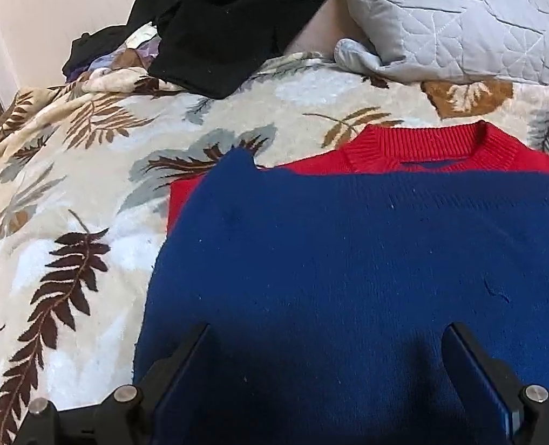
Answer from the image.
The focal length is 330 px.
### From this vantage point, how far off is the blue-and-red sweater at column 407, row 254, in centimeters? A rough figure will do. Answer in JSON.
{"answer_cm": 16}

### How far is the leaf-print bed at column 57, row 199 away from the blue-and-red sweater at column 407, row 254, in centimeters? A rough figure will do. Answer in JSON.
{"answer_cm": 33}

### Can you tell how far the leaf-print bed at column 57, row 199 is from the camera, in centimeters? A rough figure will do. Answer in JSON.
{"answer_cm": 29}

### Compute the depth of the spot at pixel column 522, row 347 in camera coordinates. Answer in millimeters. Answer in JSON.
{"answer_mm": 108}

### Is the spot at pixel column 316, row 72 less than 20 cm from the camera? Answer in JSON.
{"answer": false}

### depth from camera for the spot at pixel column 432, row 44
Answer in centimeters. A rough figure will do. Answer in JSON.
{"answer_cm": 31}

